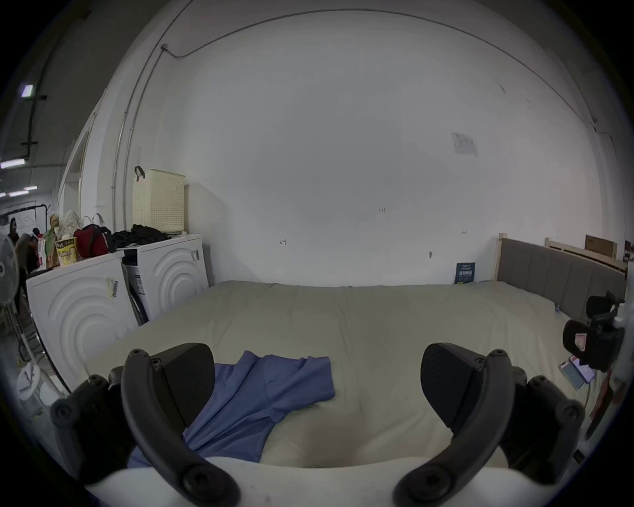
For the basket at x=159, y=200 and the shirt at x=270, y=390, whose distance to the camera is larger?

The basket is the more distant one.

Is the spot at x=400, y=145 or is the spot at x=177, y=161 the farther one from the camera?

The spot at x=177, y=161 lies farther out.

is the spot at x=401, y=274 further away than 200 centimeters from cam
(yes/no)

no

Range to the spot at x=195, y=320, in centimetres? No need to be exact.

Its depth is about 67 centimeters.

What's the distance from my viewpoint to the spot at x=318, y=141, in centimetres? No need to be exact.

The depth is 108 centimeters.

the depth at the spot at x=204, y=146, in centimetres? No need to be exact.

I'd estimate 120 centimeters.

Determine whether the spot at x=375, y=150 is positioned at a distance of less than 60 centimeters from the camera. (yes/no)

no

